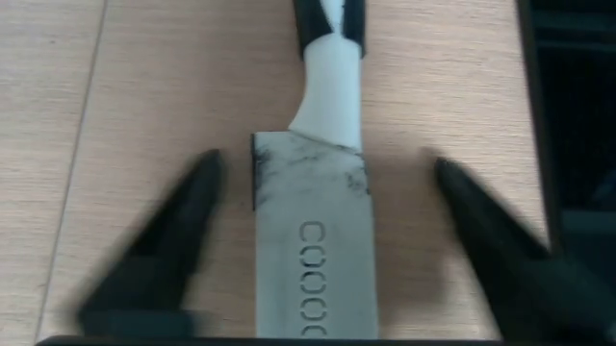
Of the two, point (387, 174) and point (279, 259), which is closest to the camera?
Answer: That would be point (279, 259).
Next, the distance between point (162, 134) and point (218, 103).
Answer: It comes to 3.3 centimeters.
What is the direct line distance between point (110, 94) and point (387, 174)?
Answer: Somewhere around 14.8 centimeters.
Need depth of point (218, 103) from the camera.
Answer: Depth: 16.4 centimeters.
